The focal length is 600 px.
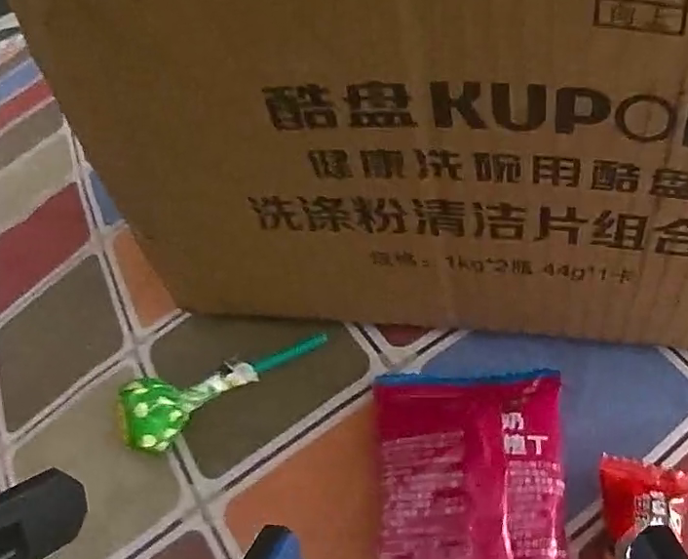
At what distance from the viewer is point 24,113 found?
426 millimetres

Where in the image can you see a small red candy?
(638,520)

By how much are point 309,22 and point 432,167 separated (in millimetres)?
45

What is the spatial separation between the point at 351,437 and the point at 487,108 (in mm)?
107

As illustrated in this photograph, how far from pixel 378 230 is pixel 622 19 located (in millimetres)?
84

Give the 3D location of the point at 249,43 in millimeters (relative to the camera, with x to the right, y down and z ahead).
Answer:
(-22, -51, 122)

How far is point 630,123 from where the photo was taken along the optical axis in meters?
0.110

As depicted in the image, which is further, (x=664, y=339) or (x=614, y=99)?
(x=664, y=339)

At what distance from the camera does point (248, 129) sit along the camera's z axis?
0.142 metres

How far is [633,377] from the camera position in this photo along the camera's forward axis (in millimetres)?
168

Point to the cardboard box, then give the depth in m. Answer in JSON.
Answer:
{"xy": [507, 91], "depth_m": 0.115}

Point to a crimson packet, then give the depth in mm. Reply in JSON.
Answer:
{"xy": [473, 510], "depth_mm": 139}

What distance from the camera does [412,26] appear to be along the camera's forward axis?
0.110 metres

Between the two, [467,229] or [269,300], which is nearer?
[467,229]

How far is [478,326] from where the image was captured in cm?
18.3

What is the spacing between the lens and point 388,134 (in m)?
0.133

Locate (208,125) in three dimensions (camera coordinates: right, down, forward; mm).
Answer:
(-35, -38, 144)

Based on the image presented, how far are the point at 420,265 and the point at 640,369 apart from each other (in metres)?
0.077

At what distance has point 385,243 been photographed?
0.163 meters

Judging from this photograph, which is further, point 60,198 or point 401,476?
point 60,198
